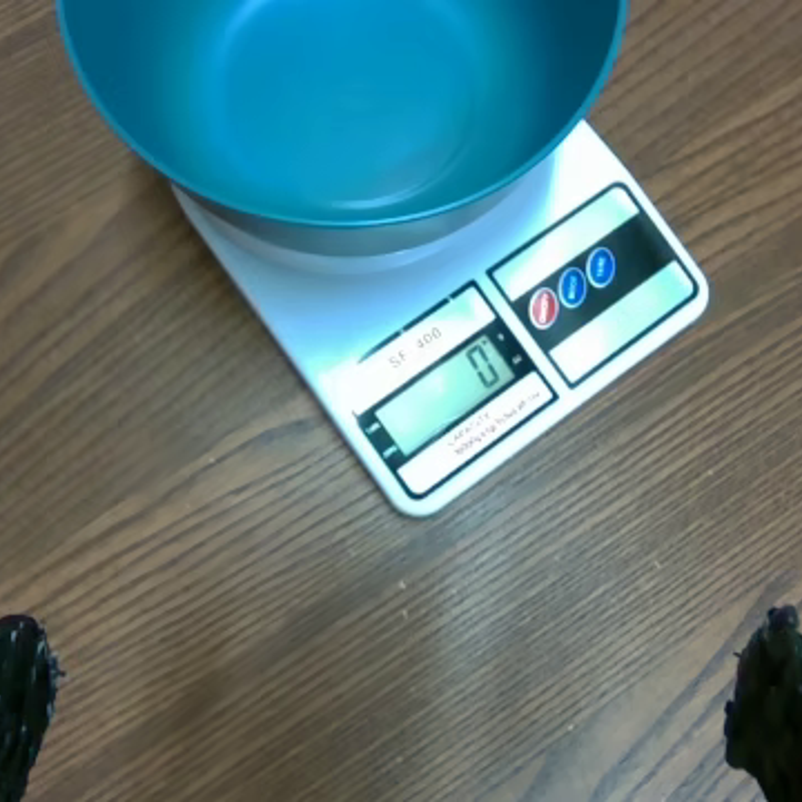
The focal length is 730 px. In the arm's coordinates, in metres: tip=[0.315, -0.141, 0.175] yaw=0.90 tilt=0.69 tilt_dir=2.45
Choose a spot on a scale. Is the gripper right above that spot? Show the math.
Scale: at (455, 337)
Where the gripper would land: (394, 604)
Error right in the picture ≈ 0.022 m
Error up in the picture ≈ 0.098 m
Picture right, in the arm's axes = (cos(yaw), sin(yaw)) = (cos(0.90), sin(0.90)) = (0.622, 0.783)
Picture up, in the arm's axes = (-sin(yaw), cos(yaw)) = (-0.783, 0.622)
Move = error right × picture right + error up × picture up = 0.022 × (0.622, 0.783) + 0.098 × (-0.783, 0.622) = (-0.063, 0.078) m
Target = tip + move = (0.315, -0.141) + (-0.063, 0.078) = (0.252, -0.063) m
Length of the move = √((-0.063)² + 0.078²) = 0.100 m
Lined up (within 0.02 m)? 0.100 ≥ 0.02, so no
